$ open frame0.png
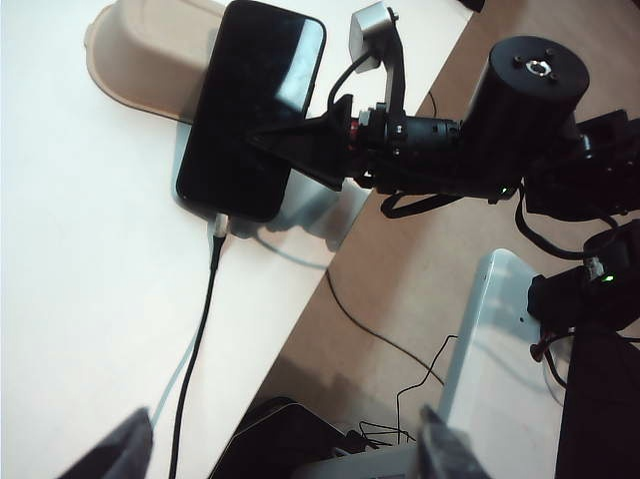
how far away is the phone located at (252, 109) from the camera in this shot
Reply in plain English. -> The estimated depth of the phone located at (252, 109) from the camera is 0.365 meters.
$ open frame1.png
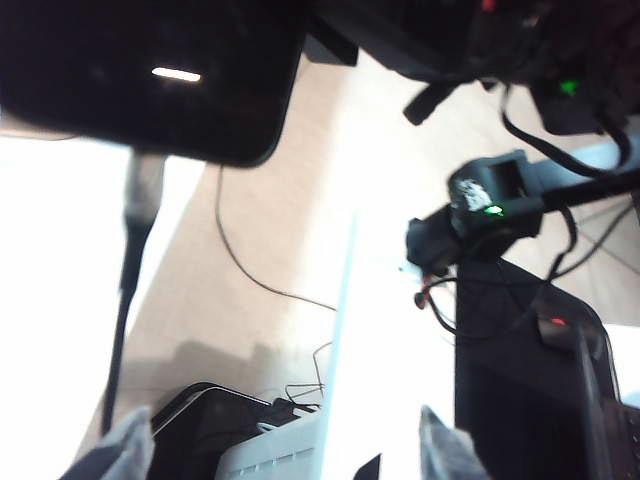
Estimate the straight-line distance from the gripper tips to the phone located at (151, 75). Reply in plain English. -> From the end effector fingertips to the phone located at (151, 75) it is 0.090 meters.
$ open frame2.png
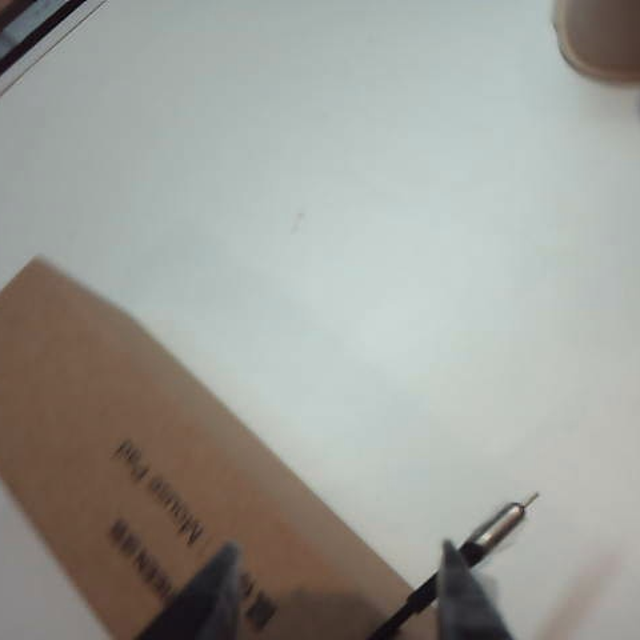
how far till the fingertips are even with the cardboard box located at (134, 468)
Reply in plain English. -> The axial distance from the jaws to the cardboard box located at (134, 468) is 0.103 meters.
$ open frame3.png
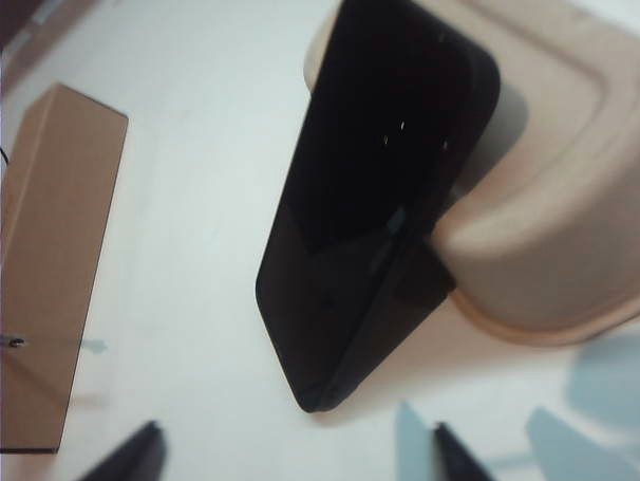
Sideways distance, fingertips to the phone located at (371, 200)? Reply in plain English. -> Lining my fingers up with the phone located at (371, 200) takes a sideways move of 0.016 meters right.
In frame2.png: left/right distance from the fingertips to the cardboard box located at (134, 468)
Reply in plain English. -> The lateral offset of the cardboard box located at (134, 468) from the gripper fingertips is 0.088 meters left.
